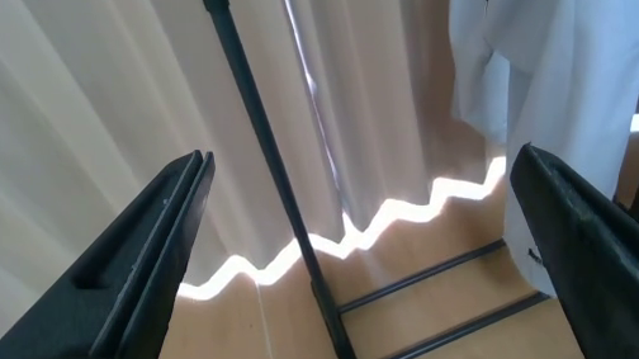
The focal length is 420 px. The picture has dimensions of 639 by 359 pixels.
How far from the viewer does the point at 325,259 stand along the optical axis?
3.435ft

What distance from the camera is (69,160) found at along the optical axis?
0.73 m

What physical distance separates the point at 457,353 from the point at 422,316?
0.10 metres

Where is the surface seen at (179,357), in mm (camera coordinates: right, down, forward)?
(-315, 399, 932)

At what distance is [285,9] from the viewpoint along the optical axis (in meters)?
0.67

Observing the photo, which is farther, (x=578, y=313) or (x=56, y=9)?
(x=56, y=9)

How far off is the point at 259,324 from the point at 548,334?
608 millimetres

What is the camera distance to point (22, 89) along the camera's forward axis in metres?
0.64

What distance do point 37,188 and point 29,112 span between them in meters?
0.16

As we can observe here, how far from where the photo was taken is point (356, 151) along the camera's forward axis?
34.68 inches

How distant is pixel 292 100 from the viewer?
0.78m

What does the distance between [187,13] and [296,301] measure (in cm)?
64.9

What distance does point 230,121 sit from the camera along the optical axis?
78.3cm

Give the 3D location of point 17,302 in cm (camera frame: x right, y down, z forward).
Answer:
(-65.9, 26.8, 90.8)

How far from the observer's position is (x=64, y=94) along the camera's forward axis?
2.178 feet

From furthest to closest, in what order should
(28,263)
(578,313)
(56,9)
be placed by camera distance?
1. (28,263)
2. (56,9)
3. (578,313)

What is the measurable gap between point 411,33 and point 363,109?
166 millimetres

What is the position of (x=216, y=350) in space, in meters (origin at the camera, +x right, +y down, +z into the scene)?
(-0.231, 0.381, 0.923)

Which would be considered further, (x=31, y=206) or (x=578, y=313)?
(x=31, y=206)

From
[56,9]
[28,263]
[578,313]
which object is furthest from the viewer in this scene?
[28,263]

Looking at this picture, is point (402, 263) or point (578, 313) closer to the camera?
point (578, 313)

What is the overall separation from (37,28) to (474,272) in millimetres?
931

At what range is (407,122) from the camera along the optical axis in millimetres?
844
